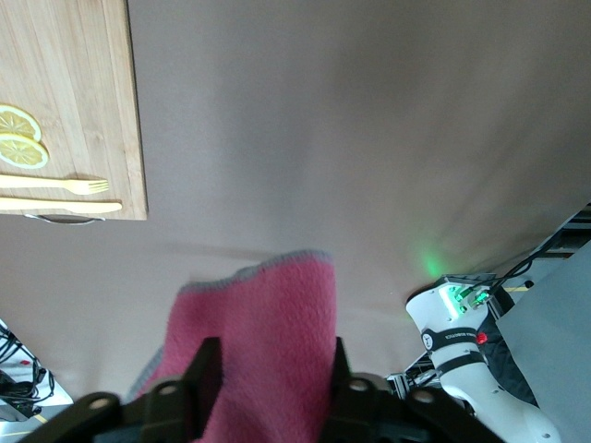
Input: what depth is the spot at pixel [386, 413] at
Measure in mm. Tell me briefly.
Output: Its depth is about 107 mm.
Input: The spot at pixel [386, 413] is how far from the spot at pixel [6, 156] in mm? Tell me briefly.
Output: Estimated: 544 mm.
Input: how much farther is the spot at pixel [469, 365] compared to the spot at pixel [107, 121]
Measure in mm. Tell me briefly.
Output: That's about 342 mm.
